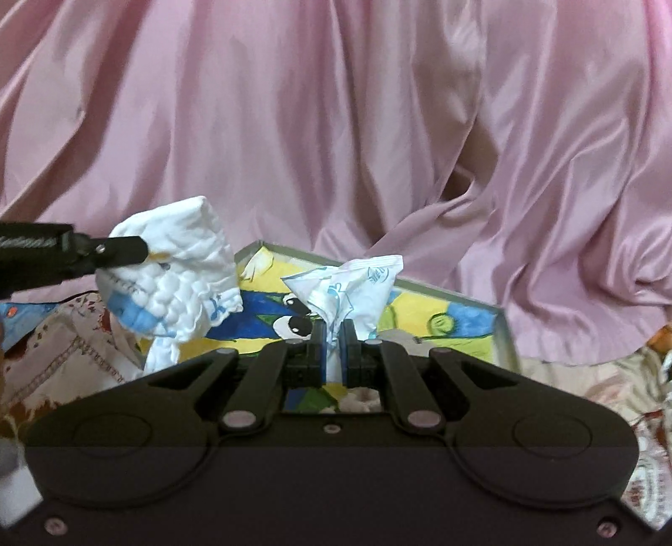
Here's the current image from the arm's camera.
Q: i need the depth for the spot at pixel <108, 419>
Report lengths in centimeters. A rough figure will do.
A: Estimated at 5 centimeters.
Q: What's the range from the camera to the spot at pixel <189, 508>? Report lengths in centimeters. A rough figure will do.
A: Close to 3 centimeters.
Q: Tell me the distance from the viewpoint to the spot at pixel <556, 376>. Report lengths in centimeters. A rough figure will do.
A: 32 centimeters or so.
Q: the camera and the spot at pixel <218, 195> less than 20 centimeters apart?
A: no
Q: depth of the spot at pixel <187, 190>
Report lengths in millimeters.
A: Around 383 millimeters.
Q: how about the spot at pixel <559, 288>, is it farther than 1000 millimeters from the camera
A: no
